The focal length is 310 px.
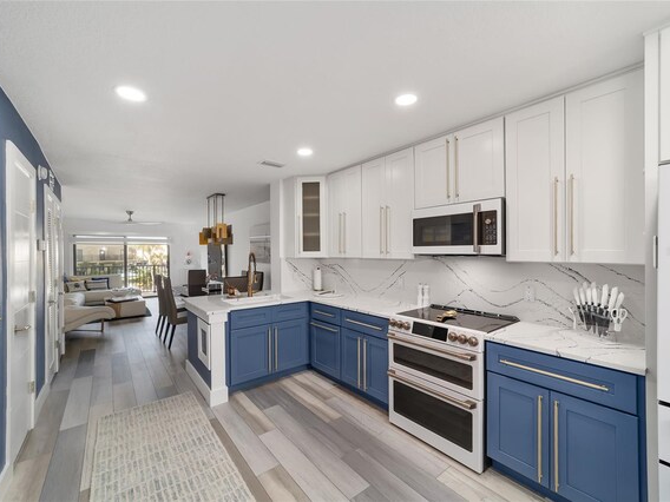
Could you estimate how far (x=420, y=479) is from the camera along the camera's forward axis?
2.02 metres

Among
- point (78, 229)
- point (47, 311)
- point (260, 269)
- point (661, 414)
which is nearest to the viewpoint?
point (661, 414)

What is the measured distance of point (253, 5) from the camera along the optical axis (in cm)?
124

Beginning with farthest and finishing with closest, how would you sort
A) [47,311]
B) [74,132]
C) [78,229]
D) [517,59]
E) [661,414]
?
[78,229]
[47,311]
[74,132]
[517,59]
[661,414]

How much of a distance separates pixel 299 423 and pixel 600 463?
202 cm

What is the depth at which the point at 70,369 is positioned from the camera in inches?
154

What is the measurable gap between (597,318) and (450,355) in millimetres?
913

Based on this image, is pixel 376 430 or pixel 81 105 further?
pixel 376 430

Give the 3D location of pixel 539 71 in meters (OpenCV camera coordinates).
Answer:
(1.15, -1.02, 1.75)

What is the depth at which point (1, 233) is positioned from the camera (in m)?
1.86

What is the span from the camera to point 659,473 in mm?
1366

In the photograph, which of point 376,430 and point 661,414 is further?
point 376,430

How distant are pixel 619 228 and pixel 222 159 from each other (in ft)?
10.8

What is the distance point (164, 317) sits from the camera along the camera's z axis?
5.42m

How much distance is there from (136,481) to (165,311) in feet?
11.4

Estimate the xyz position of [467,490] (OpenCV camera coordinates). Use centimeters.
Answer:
(82, 149, 192)

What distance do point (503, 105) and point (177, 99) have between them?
219 centimetres

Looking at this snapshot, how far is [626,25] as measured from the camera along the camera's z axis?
1.42 meters

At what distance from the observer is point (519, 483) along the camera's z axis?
1.97 metres

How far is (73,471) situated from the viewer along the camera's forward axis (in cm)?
210

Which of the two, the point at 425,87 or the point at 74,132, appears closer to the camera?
the point at 425,87

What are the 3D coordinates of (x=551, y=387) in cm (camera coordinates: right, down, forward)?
(123, 77, 176)

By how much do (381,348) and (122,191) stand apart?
187 inches
